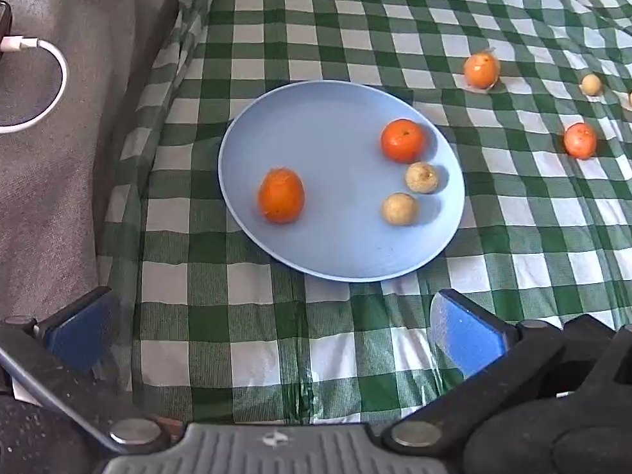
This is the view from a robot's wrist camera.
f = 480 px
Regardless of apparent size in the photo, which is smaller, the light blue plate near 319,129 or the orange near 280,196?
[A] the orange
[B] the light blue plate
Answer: [A]
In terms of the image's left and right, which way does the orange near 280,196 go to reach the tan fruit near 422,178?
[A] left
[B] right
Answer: [B]
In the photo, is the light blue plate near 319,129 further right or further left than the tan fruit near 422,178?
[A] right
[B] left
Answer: [B]
